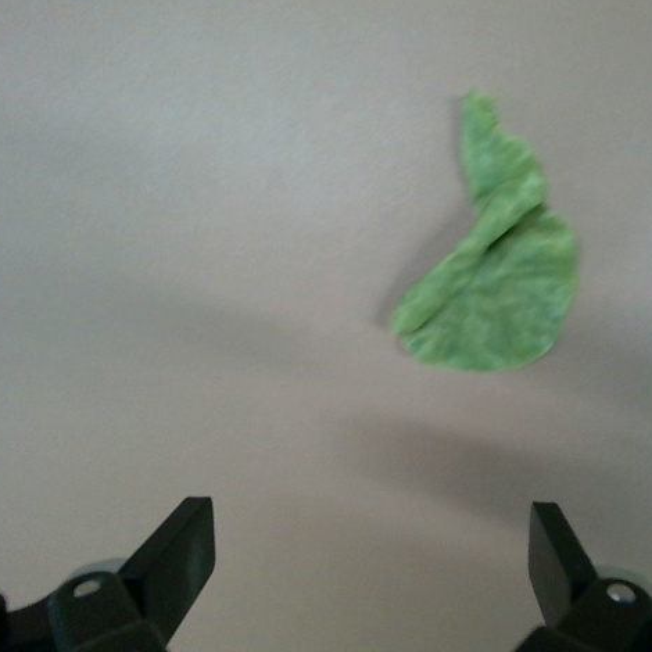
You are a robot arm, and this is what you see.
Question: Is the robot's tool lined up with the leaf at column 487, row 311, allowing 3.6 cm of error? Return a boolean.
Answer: False

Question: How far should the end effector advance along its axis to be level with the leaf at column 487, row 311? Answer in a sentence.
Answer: The leaf at column 487, row 311 lies ahead of the gripper tips, along the gripper axis, by 14.1 cm.

